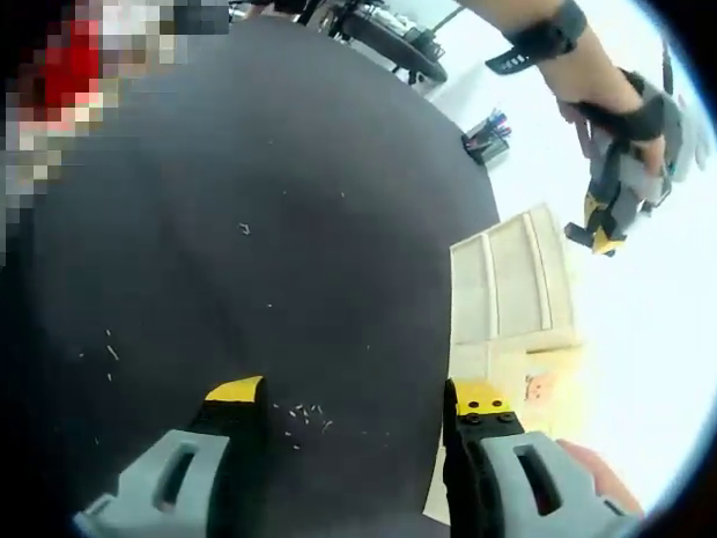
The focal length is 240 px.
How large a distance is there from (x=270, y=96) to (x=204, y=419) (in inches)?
12.14

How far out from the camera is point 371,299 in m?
0.216

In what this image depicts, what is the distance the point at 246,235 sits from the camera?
170 mm

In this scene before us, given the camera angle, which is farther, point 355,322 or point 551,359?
point 551,359

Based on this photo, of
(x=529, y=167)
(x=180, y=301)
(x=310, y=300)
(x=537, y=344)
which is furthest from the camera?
(x=529, y=167)

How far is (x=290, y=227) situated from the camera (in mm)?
193

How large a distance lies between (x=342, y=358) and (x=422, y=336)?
0.095m

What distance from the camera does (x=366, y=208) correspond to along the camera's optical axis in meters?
0.247

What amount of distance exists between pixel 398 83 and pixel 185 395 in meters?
0.647

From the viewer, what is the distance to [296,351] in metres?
0.165

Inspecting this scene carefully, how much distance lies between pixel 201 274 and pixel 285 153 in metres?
0.140

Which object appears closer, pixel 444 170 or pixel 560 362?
pixel 560 362

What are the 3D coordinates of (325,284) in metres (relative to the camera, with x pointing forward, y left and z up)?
(0.195, 0.026, -0.012)

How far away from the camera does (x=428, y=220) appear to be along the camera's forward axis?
0.306m

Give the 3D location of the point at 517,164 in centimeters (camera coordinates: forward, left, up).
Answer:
(46.4, -38.6, 25.4)

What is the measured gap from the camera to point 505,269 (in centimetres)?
22.6

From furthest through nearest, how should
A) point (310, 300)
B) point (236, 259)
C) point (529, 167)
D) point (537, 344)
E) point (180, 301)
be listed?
1. point (529, 167)
2. point (537, 344)
3. point (310, 300)
4. point (236, 259)
5. point (180, 301)

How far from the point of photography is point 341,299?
0.654 ft

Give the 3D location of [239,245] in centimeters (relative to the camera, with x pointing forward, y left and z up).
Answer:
(16.4, 8.7, 1.7)

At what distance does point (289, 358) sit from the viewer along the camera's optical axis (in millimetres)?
160

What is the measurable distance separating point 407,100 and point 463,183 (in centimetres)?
22.3

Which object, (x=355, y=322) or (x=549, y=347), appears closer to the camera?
(x=355, y=322)

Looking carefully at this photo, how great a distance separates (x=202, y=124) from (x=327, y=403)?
270mm
